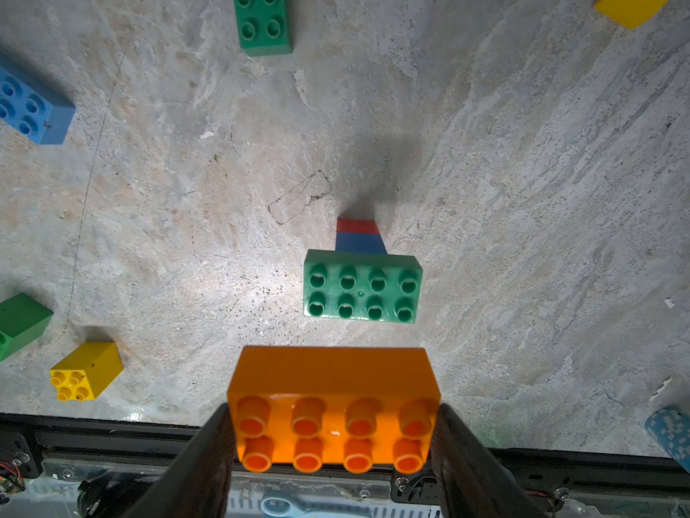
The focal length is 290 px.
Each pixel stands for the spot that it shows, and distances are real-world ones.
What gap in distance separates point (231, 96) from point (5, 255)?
249 millimetres

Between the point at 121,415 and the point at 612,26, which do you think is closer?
the point at 612,26

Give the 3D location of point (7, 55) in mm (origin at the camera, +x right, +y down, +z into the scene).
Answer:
(-244, -136, 196)

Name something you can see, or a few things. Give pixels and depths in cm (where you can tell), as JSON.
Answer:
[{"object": "glossy orange oblong brick", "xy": [335, 385], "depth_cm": 8.7}, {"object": "green oblong brick", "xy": [362, 287], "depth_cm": 15.8}, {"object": "blue brick", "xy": [360, 246]}]

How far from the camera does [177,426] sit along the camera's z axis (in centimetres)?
31.9

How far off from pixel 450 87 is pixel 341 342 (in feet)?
0.718

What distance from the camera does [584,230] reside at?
254 millimetres

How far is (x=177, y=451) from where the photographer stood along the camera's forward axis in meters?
0.328

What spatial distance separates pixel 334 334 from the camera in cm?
28.3

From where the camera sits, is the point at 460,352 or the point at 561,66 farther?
the point at 460,352

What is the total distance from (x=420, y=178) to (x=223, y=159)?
0.515 feet

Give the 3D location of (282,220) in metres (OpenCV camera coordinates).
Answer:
(-0.053, -0.031, 0.243)

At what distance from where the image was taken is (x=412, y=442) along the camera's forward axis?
92 mm

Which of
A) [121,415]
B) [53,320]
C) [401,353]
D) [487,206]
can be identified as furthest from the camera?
[121,415]

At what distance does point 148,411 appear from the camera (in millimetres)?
310

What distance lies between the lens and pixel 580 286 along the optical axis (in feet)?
0.889

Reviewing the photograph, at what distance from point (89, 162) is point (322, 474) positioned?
371 millimetres

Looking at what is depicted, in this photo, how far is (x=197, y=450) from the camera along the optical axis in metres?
0.072
